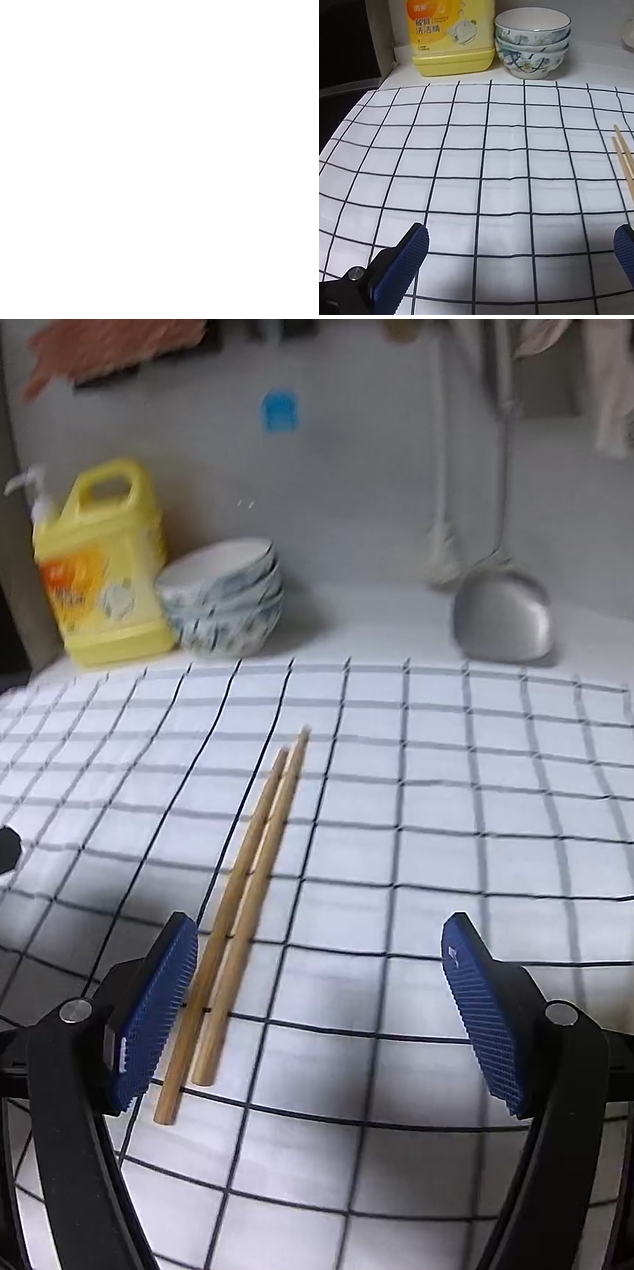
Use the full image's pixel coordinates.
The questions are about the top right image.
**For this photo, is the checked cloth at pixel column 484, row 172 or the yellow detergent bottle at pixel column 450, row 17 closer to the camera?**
the checked cloth

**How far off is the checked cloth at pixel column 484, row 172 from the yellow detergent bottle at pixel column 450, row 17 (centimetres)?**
23.2 centimetres

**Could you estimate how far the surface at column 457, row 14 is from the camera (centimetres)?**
29.0 centimetres

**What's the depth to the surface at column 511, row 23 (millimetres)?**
311 millimetres

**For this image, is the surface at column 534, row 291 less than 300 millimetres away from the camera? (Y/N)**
Y

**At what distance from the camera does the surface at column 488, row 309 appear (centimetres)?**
14.3 centimetres

